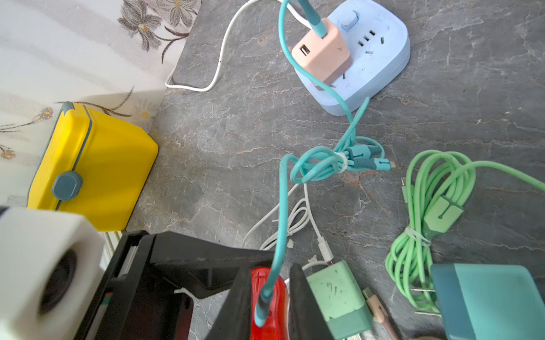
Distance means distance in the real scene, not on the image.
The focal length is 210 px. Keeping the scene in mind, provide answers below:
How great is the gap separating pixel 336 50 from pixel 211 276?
0.625 ft

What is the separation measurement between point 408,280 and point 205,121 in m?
0.357

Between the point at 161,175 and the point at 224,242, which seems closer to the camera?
the point at 224,242

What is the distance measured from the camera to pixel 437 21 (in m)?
0.198

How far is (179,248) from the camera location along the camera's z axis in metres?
0.135

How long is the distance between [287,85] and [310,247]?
0.195 m

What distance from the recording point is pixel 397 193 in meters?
0.191

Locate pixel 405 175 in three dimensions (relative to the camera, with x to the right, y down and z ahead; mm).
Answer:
(115, 4, 190)

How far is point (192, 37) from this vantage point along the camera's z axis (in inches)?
19.62

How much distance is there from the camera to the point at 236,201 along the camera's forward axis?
300mm

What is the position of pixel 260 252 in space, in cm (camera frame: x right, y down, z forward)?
(-0.7, 4.8, 13.5)

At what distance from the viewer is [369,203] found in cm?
20.2

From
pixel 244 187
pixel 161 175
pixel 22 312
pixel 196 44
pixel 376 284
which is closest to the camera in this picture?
pixel 22 312

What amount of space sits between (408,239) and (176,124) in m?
0.447

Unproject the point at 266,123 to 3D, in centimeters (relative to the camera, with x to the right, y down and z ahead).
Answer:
(-0.8, -6.2, 29.7)

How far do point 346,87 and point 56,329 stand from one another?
0.753ft

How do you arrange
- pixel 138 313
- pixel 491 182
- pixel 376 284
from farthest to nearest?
pixel 376 284
pixel 491 182
pixel 138 313

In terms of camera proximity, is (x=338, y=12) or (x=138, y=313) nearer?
(x=138, y=313)

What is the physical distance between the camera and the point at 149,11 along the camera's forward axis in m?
0.491

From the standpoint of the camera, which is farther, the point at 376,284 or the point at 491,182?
the point at 376,284

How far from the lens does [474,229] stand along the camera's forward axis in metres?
0.159

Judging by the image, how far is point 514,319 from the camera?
118 millimetres

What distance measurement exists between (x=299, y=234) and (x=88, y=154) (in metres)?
0.397
